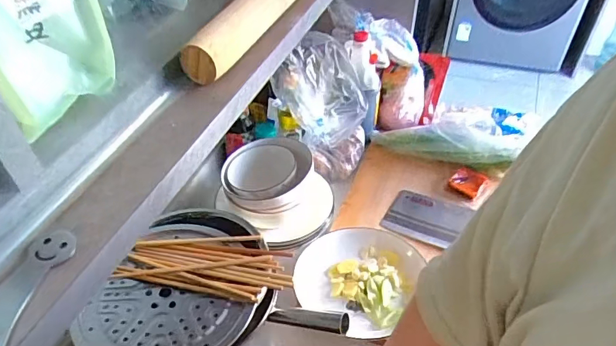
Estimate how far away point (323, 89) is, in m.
0.732
